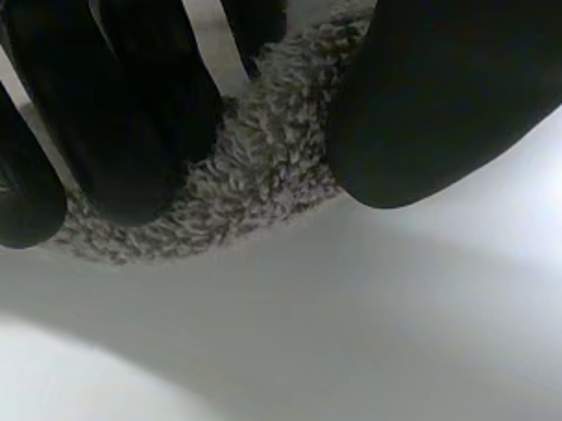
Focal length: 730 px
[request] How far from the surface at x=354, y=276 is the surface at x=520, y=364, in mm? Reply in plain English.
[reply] From the surface at x=520, y=364 to the surface at x=354, y=276 it is 48 mm.
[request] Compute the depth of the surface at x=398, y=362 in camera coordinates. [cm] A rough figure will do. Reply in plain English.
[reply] The camera sees the surface at x=398, y=362 at a depth of 18 cm.
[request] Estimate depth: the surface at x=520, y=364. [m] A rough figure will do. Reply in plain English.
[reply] Seen from the camera, the surface at x=520, y=364 lies at a depth of 0.17 m.
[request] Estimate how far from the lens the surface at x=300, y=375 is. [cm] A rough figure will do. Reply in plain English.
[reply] Seen from the camera, the surface at x=300, y=375 lies at a depth of 19 cm.
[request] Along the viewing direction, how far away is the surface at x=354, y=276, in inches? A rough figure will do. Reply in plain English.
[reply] The surface at x=354, y=276 lies at roughly 8 in from the camera.
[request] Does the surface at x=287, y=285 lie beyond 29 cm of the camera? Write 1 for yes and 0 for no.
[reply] 0
